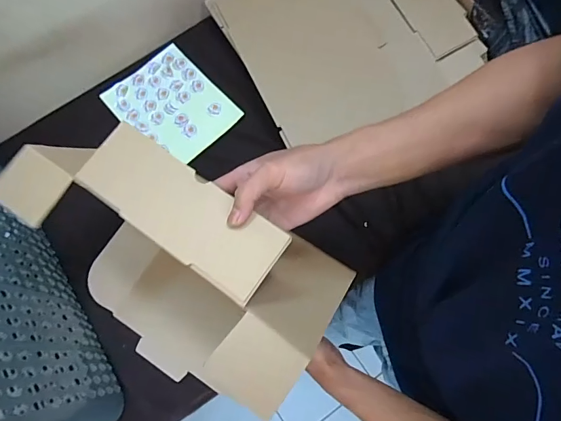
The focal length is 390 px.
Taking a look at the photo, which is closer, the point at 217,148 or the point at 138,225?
the point at 138,225

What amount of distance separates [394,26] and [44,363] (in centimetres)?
68.4

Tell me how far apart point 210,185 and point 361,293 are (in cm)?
36.4

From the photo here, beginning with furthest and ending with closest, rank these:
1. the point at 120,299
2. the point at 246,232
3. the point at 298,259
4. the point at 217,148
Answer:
the point at 217,148
the point at 120,299
the point at 298,259
the point at 246,232

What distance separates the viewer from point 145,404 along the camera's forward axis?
0.537 meters

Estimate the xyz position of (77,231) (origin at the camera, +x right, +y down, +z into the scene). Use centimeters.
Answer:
(-31.9, 3.4, 61.0)

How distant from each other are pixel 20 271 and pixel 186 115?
360 millimetres

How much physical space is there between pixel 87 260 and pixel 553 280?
1.958ft

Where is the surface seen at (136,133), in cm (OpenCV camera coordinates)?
(-13.8, -7.4, 37.1)

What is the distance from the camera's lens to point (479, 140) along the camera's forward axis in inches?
13.81

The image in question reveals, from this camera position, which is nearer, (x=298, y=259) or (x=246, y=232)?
(x=246, y=232)

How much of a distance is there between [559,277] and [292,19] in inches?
23.62

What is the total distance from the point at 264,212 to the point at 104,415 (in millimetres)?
354

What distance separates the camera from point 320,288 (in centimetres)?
44.9

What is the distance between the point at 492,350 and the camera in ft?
0.831

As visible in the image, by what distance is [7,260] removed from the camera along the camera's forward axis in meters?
0.420

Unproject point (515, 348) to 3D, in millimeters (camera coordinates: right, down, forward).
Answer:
(138, 81, 229)

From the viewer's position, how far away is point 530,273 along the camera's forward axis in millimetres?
234

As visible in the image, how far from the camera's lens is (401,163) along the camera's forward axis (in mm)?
361

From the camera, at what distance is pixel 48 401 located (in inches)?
14.21

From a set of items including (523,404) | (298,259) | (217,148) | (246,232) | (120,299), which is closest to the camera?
(523,404)

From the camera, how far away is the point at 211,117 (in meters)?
0.669

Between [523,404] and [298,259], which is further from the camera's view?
[298,259]
